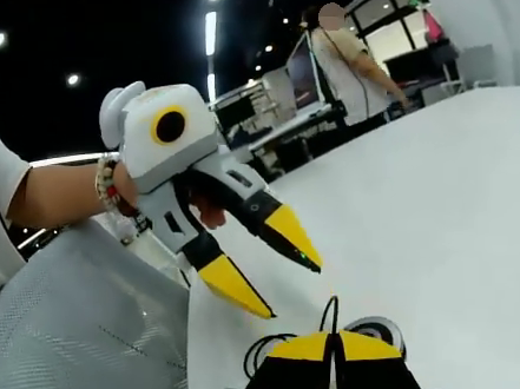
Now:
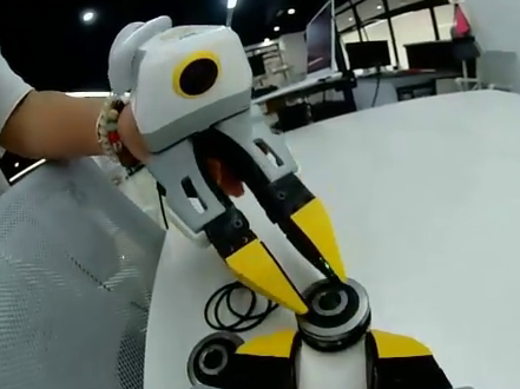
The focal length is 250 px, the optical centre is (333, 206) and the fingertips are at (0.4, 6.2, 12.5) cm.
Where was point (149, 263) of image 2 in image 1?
[177, 323]
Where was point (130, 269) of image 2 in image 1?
[155, 327]
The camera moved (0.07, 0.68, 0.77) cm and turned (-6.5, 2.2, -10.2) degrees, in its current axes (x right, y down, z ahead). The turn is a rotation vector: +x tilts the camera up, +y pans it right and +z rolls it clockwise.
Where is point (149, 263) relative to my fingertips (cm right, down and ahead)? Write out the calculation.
Same point in image 1: (177, 323)
Lens distortion: too large to triangulate
Depth by eye ≈ 23.9 cm
Right of the camera ≈ -22.6 cm
Down from the camera ≈ 7.0 cm
Offset = (right, down, depth) − fingertips = (-22.6, 7.0, 23.9) − (0.4, 6.2, 12.5) = (-23.0, 0.8, 11.4) cm
Between the fingers? no
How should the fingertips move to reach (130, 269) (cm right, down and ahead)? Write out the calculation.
Same point in image 1: (155, 327)
Lens distortion: too large to triangulate
Depth by eye ≈ 20.8 cm
Right of the camera ≈ -23.2 cm
Down from the camera ≈ 7.2 cm
Offset = (right, down, depth) − fingertips = (-23.2, 7.2, 20.8) − (0.4, 6.2, 12.5) = (-23.6, 1.0, 8.3) cm
Between the fingers? no
